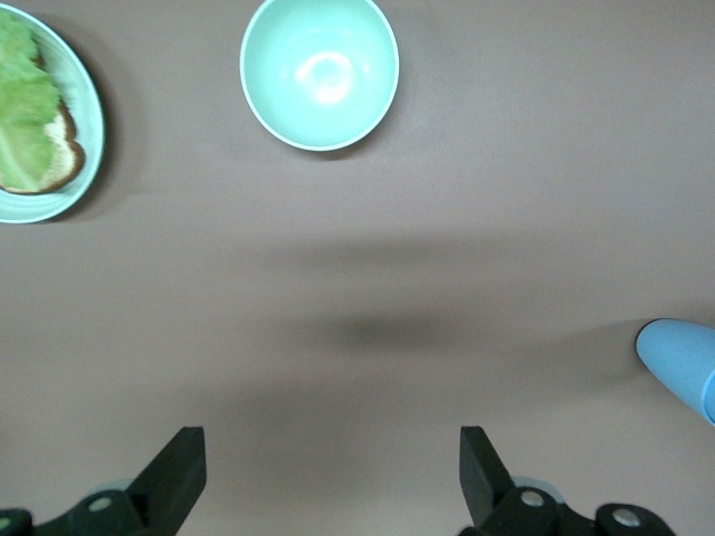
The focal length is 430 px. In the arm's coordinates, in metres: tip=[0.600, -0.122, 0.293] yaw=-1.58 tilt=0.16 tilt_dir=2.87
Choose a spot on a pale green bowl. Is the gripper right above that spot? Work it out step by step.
Pale green bowl: pixel (318, 58)
Spot straight below the gripper: (362, 263)
Gap right in the image ≈ -0.036 m
Gap up in the image ≈ 0.196 m
Image right, in the arm's axes = (cos(yaw), sin(yaw)) = (cos(-1.58), sin(-1.58)) = (-0.009, -1.000)
Image up, in the arm's axes = (-sin(yaw), cos(yaw)) = (1.000, -0.009)
Move = gap right · image right + gap up · image up = -0.036 · (-0.009, -1.000) + 0.196 · (1.000, -0.009) = (0.196, 0.034) m
Target = tip + move = (0.600, -0.122) + (0.196, 0.034) = (0.796, -0.088) m
Length of the move = √(0.196² + 0.034²) = 0.199 m
Lined up (within 0.02 m)? 0.199 ≥ 0.02, so no
